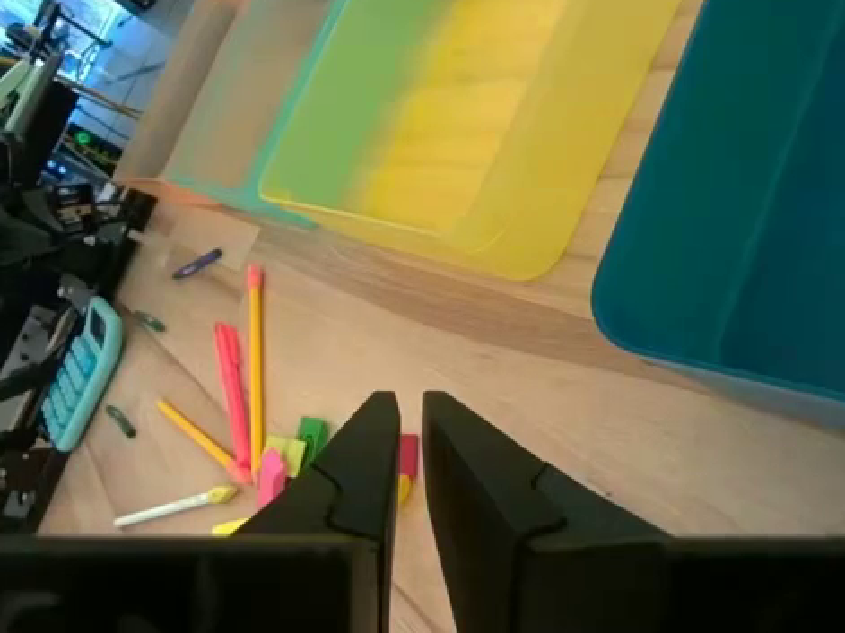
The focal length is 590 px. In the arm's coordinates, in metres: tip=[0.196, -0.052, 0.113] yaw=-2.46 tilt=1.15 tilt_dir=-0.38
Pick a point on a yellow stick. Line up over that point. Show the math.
Yellow stick: pixel (252, 271)
Going straight down, the gripper lands at: (695, 521)
Gap right in the image ≈ -0.261 m
Gap up in the image ≈ 0.227 m
Image right, in the arm's axes = (cos(yaw), sin(yaw)) = (cos(-2.46), sin(-2.46)) = (-0.777, -0.630)
Image up, in the arm's axes = (-sin(yaw), cos(yaw)) = (0.630, -0.777)
Move = gap right × image right + gap up × image up = -0.261 × (-0.777, -0.630) + 0.227 × (0.630, -0.777) = (0.346, -0.012) m
New position = tip + move = (0.196, -0.052) + (0.346, -0.012) = (0.542, -0.064) m
Length of the move = √(0.346² + (-0.012)²) = 0.346 m
Lined up before the move (within 0.02 m)? 0.346 ≥ 0.02, so no
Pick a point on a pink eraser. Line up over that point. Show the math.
Pink eraser: pixel (271, 477)
Going straight down, the gripper lands at: (695, 521)
Gap right in the image ≈ -0.218 m
Gap up in the image ≈ 0.057 m
Image right, in the arm's axes = (cos(yaw), sin(yaw)) = (cos(-2.46), sin(-2.46)) = (-0.777, -0.630)
Image up, in the arm's axes = (-sin(yaw), cos(yaw)) = (0.630, -0.777)
Move = gap right × image right + gap up × image up = -0.218 × (-0.777, -0.630) + 0.057 × (0.630, -0.777) = (0.205, 0.093) m
New position = tip + move = (0.196, -0.052) + (0.205, 0.093) = (0.401, 0.041) m
Length of the move = √(0.205² + 0.093²) = 0.225 m
Lined up before the move (within 0.02 m)? 0.225 ≥ 0.02, so no
